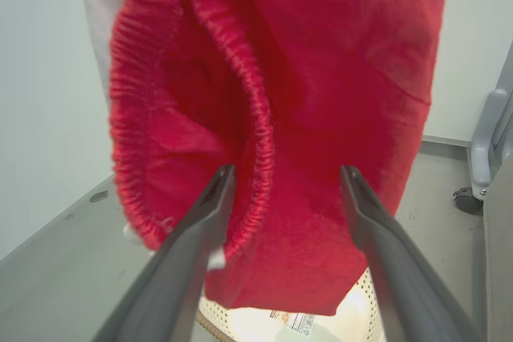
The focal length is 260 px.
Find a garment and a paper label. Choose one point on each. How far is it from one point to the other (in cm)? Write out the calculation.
Garment: pixel (319, 65), depth ≈ 10.8 cm
Paper label: pixel (298, 321), depth ≈ 46.8 cm
Difference across the image ≈ 35.0 cm
Depth difference = 46.8 − 10.8 = 36.0 cm
Distance = √(difference across the image² + depth difference²) = √(35.0² + 36.0²) = 50.2 cm
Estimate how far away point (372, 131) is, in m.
0.121
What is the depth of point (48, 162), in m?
0.618
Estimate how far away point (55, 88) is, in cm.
59.5
